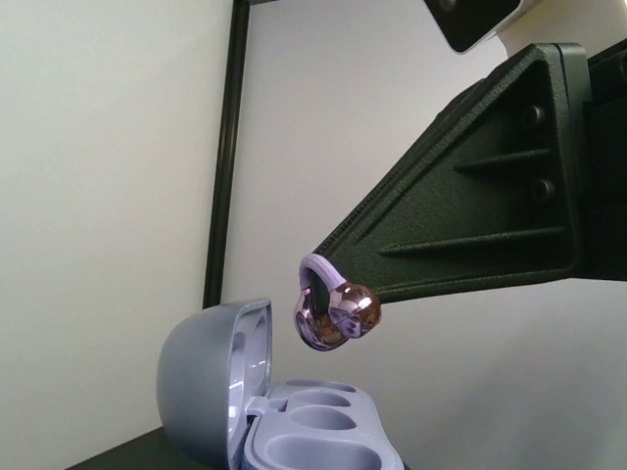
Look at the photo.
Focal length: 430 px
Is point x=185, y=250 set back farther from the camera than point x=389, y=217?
Yes.
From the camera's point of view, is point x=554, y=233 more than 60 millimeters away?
Yes.
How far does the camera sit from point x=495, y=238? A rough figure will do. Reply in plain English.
The camera sees point x=495, y=238 at a depth of 108 millimeters.
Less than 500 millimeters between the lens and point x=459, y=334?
No.
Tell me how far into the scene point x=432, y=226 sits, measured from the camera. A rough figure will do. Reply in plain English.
Seen from the camera, point x=432, y=226 lies at a depth of 109 millimeters.
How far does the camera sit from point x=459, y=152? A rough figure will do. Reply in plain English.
The z-distance from the camera to point x=459, y=152 is 109 millimeters.
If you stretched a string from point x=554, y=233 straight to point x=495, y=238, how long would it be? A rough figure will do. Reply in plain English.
The 3D distance between point x=554, y=233 and point x=495, y=238 comes to 15 millimeters.
